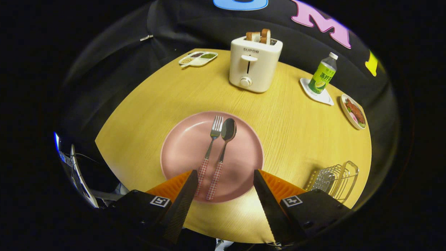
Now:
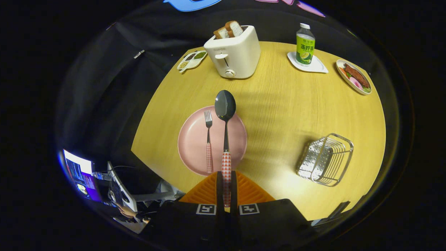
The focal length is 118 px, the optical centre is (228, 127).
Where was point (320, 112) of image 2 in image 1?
[325, 141]
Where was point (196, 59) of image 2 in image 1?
[203, 59]
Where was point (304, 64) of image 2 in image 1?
[314, 93]
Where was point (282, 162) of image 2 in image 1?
hidden
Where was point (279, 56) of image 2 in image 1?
[291, 80]
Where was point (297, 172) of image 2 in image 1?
hidden
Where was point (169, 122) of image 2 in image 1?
[150, 120]
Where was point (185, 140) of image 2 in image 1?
[169, 149]
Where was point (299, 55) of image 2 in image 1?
[314, 83]
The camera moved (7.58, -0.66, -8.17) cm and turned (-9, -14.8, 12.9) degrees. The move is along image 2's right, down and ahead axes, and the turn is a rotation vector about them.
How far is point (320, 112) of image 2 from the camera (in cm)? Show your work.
Match in image 1: (325, 141)
Lens distortion: too large to triangulate
Depth ≈ 24.9 cm
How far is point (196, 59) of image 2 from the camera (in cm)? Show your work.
Match in image 1: (203, 59)
Lens distortion: too large to triangulate
Depth ≈ 49.9 cm
